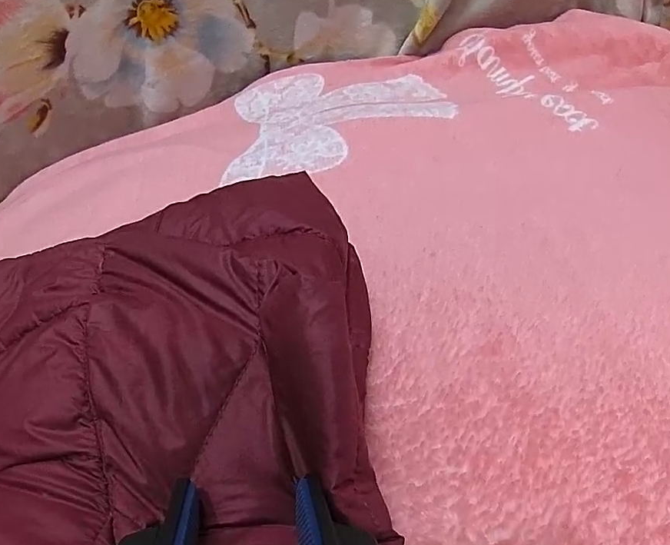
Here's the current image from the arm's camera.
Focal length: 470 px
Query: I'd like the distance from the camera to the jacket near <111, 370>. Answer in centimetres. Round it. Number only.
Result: 13
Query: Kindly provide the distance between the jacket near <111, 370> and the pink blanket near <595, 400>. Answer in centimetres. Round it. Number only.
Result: 15
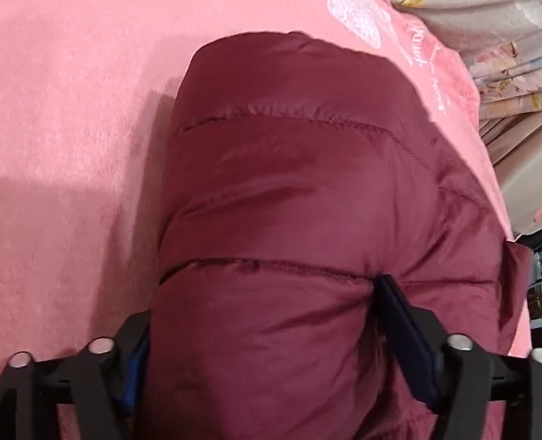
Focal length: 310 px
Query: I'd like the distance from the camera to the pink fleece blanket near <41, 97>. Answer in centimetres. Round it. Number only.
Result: 11
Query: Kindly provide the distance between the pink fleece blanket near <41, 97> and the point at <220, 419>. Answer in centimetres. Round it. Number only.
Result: 15
